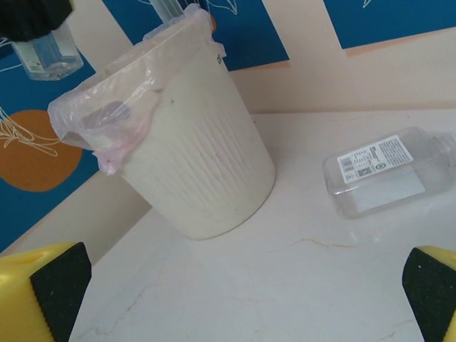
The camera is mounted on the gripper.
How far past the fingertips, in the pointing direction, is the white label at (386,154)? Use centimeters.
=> about 29.3 cm
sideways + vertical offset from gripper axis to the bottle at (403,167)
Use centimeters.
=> 18.6 cm right, then 12.1 cm down
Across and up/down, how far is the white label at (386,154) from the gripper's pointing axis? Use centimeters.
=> 18.0 cm right, then 12.3 cm down
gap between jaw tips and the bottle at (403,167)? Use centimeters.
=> about 34.1 cm
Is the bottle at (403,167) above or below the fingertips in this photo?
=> above
